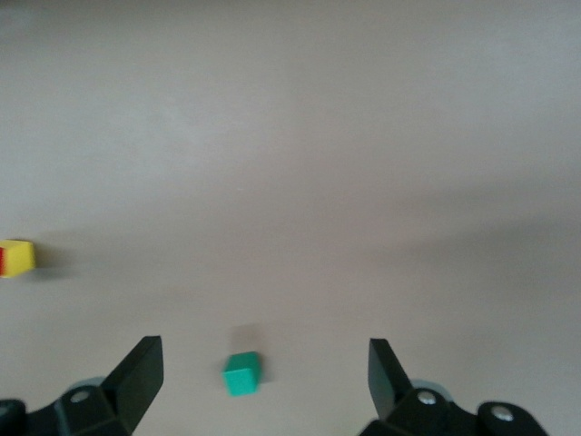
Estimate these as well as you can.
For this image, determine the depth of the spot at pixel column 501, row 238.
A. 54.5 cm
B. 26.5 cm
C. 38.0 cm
A
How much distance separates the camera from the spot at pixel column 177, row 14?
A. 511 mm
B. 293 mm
A
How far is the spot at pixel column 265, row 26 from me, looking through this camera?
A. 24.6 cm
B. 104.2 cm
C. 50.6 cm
C
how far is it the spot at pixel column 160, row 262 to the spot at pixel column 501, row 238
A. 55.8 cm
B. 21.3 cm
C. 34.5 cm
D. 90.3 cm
A
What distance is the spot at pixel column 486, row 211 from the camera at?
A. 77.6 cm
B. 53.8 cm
B
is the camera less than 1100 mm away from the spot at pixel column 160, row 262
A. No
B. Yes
B
